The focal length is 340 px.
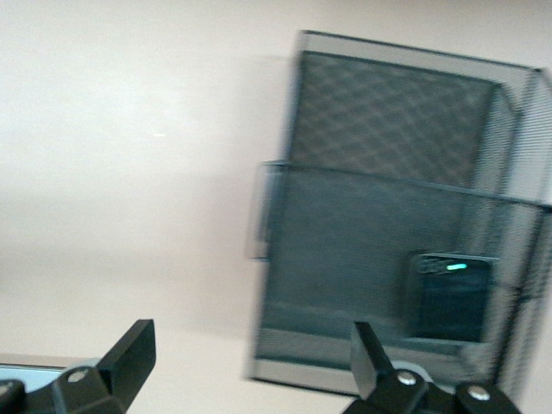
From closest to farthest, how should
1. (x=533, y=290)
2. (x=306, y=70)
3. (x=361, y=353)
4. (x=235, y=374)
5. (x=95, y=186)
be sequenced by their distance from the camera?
(x=361, y=353), (x=533, y=290), (x=306, y=70), (x=95, y=186), (x=235, y=374)

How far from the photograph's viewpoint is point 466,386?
0.328ft

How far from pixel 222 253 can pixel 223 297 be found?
0.06 m

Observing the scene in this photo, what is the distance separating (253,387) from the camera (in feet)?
1.54

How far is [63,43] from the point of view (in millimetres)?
411

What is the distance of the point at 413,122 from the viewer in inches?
16.10

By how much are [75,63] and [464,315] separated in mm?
517

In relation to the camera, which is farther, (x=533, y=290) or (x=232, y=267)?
(x=232, y=267)

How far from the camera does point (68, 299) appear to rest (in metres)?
0.46

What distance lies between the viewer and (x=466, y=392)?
3.83 inches

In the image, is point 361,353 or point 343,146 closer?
point 361,353

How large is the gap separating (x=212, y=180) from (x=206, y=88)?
4.52 inches

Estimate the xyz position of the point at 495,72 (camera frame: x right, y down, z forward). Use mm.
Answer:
(262, -163, 398)

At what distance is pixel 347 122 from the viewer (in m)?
0.41

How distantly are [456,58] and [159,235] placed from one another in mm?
429

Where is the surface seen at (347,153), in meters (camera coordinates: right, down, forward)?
(0.086, -0.069, 0.417)

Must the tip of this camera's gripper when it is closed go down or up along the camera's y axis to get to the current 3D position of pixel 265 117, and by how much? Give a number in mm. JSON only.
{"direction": "up", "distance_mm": 173}

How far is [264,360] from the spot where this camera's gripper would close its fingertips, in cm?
17.8

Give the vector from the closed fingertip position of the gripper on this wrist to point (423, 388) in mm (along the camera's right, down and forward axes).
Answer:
(55, -5, -63)

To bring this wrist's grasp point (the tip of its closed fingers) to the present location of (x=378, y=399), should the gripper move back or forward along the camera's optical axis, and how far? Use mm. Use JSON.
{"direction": "back", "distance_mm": 70}

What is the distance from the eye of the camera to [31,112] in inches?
16.71

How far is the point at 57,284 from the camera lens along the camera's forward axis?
457 millimetres

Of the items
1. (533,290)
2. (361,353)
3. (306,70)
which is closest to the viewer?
(361,353)

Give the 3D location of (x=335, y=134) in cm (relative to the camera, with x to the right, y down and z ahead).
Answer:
(7.2, -9.2, 41.4)

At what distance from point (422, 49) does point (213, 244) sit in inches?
13.90
